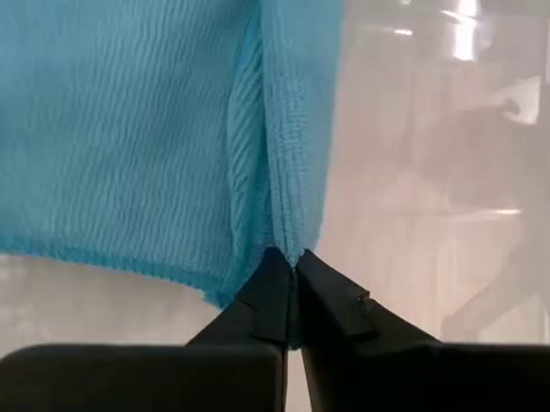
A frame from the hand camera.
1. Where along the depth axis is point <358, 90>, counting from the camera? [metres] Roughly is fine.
Roughly 0.16 metres.
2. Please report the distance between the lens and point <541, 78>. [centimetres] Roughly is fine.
I'd estimate 21 centimetres.
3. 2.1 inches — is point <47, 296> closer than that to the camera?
Nope.
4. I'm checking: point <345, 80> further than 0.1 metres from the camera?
Yep.
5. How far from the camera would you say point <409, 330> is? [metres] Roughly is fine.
Point <409, 330> sits about 0.06 metres away.
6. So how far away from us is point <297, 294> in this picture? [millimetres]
I'd estimate 92 millimetres.
